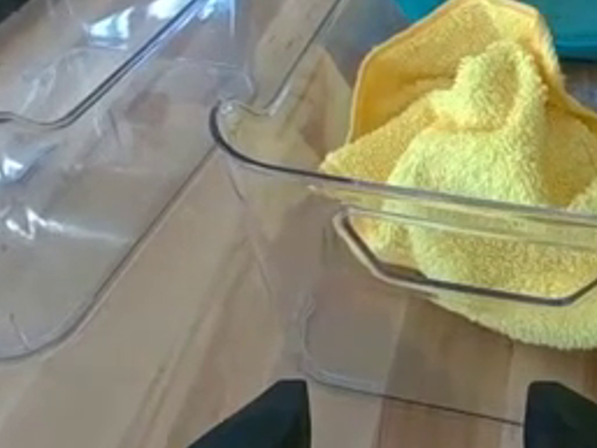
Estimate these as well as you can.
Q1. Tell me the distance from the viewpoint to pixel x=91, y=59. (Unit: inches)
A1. About 19.0 in.

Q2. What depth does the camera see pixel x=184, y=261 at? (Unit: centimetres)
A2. About 33.2 cm.

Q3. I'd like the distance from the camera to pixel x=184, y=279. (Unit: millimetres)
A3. About 323 mm.

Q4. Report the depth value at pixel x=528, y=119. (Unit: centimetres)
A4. About 26.6 cm.

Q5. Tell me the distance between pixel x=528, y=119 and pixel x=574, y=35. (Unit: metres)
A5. About 0.192 m.

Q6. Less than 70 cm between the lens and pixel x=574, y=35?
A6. Yes.

